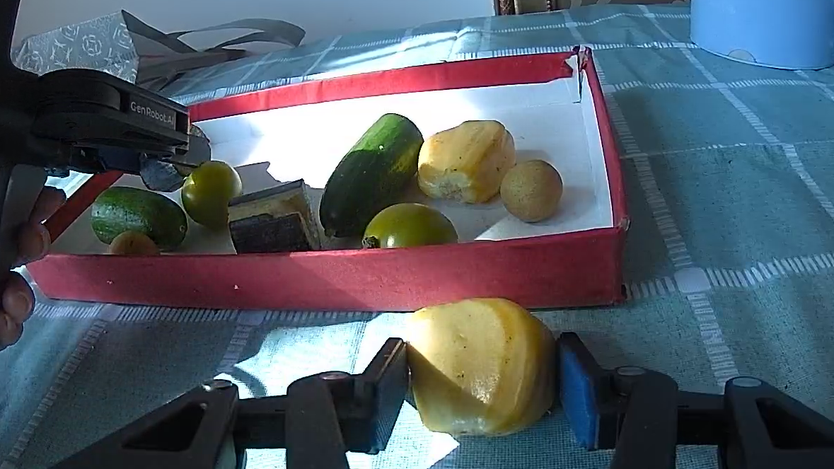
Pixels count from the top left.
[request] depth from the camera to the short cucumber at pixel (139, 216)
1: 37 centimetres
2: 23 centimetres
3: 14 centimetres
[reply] 2
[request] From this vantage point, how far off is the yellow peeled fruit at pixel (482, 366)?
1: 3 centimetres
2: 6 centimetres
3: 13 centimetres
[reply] 3
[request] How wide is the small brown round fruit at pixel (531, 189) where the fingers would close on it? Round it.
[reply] 3 centimetres
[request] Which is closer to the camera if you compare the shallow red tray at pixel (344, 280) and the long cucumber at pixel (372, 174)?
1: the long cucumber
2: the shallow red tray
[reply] 2
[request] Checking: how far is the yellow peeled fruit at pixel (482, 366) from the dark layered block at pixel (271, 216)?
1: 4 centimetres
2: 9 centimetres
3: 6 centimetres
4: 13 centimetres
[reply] 4
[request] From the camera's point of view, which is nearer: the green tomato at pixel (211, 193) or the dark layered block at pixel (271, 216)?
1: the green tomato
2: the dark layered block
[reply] 2
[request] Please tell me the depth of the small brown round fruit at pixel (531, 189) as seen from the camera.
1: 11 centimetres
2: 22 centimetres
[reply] 2
